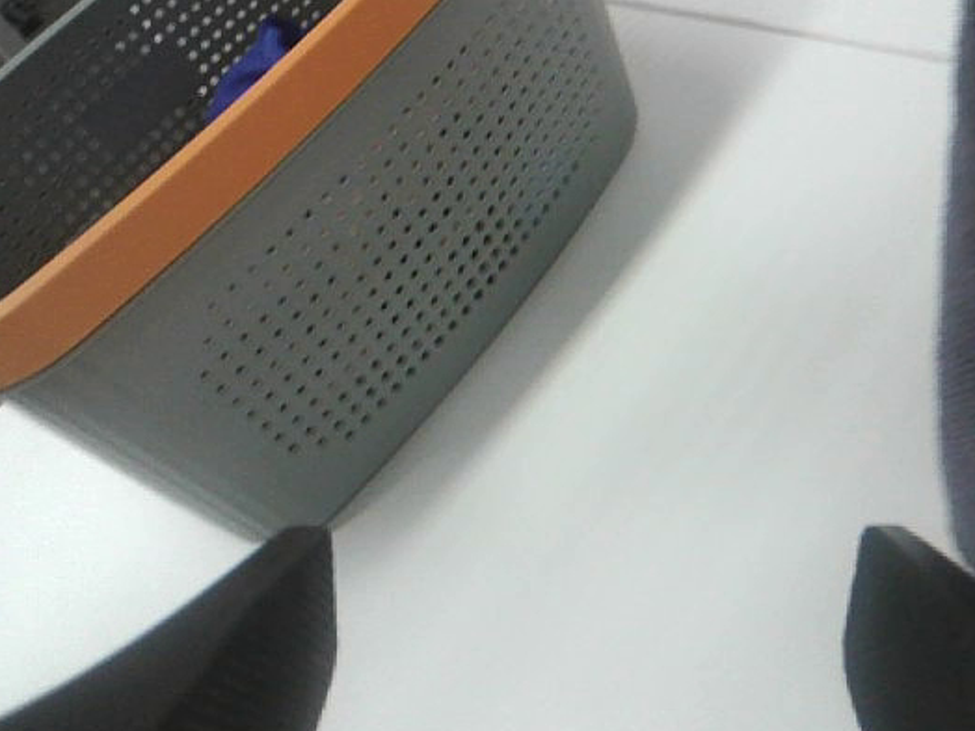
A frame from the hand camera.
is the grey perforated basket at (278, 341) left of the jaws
yes
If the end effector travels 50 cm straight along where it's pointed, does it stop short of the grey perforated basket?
no
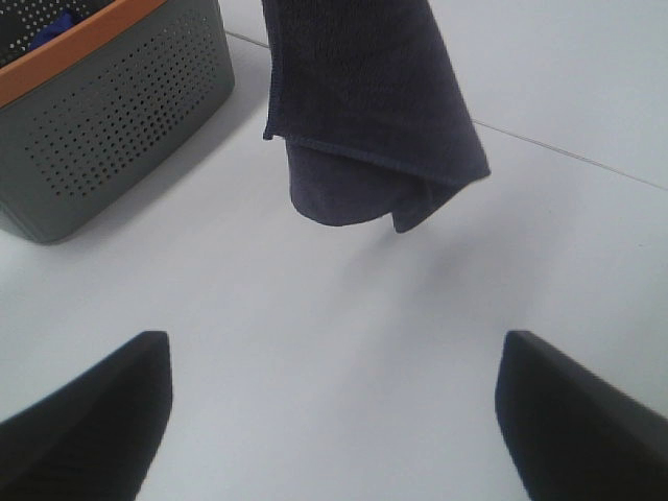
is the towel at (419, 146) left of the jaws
no
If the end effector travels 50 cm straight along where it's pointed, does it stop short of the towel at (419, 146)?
no
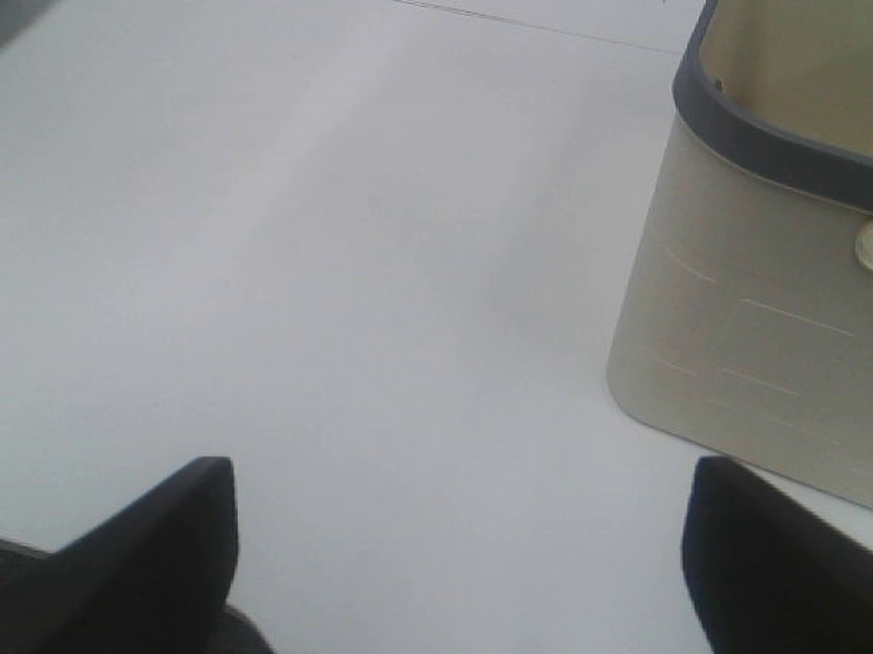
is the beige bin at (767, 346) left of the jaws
no
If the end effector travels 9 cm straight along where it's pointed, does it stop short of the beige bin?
yes
